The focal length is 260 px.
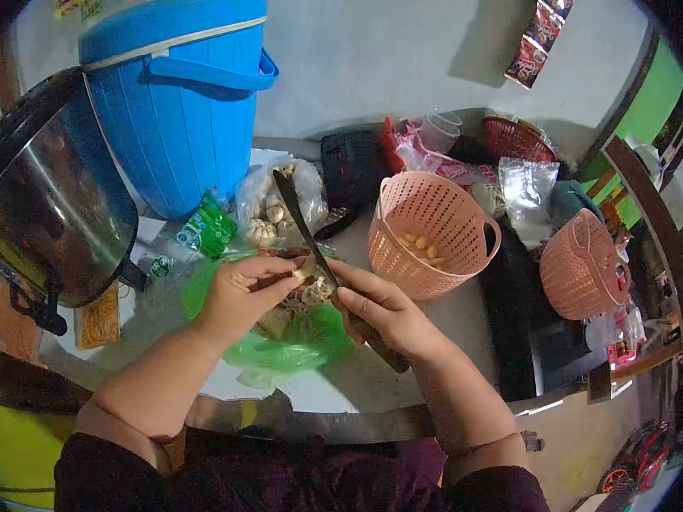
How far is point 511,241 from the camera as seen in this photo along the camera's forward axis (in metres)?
0.401

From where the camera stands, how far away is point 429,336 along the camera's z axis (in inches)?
9.74

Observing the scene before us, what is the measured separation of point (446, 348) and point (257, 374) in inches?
9.31

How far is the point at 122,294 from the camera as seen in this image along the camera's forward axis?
304mm

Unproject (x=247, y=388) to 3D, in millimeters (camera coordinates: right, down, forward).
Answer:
(-122, 174, 297)

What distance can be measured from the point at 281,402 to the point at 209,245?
0.255 meters

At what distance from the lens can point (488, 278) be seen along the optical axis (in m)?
0.411

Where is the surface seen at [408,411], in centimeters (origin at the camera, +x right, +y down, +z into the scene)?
(9.2, 20.7, 29.9)

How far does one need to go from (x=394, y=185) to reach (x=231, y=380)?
368mm

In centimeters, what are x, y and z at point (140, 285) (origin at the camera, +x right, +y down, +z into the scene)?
(-30.9, 4.2, 31.5)

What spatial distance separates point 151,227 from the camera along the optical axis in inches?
14.90

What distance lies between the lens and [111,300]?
28.3cm

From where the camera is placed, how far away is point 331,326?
344mm

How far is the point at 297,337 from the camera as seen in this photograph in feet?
1.090

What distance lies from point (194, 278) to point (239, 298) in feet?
0.518

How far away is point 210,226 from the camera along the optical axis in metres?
0.370
